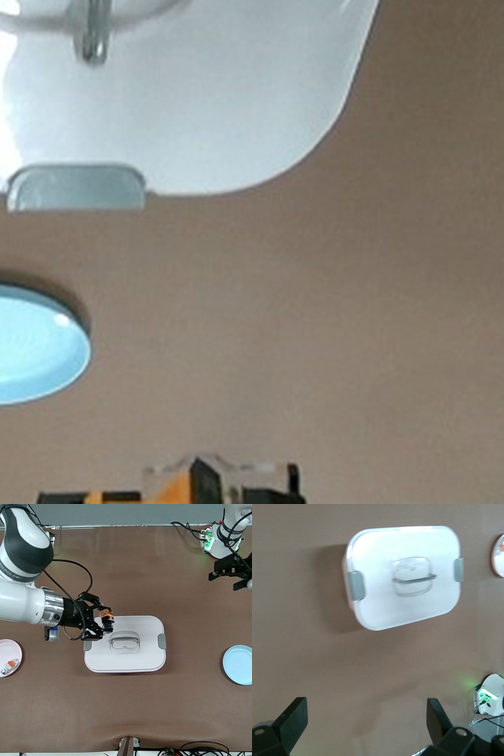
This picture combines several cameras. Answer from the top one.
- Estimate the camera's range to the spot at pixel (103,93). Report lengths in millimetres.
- About 391 mm.
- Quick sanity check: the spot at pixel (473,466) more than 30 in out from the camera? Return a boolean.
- true
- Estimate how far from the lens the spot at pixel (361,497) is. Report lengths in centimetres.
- About 124.9 cm from the camera.
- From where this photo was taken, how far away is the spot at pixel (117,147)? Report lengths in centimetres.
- Roughly 41.9 cm.
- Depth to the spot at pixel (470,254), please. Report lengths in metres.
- Its depth is about 0.813 m.
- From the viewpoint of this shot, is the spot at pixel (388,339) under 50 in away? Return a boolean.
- true
